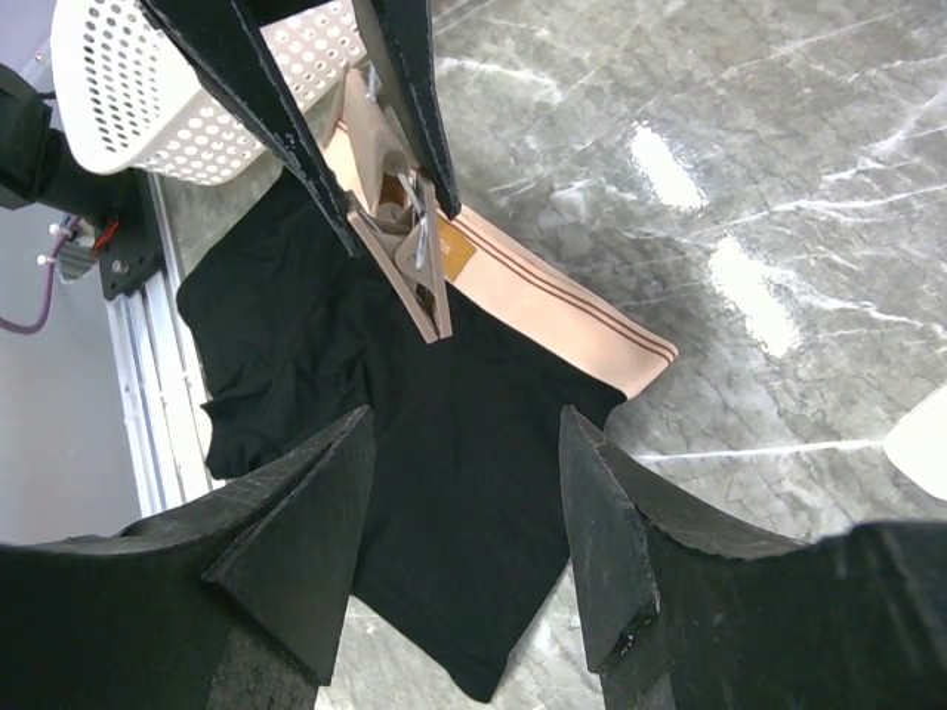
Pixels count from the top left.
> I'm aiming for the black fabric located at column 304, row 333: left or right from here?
left
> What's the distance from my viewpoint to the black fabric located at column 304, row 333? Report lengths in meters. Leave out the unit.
0.375
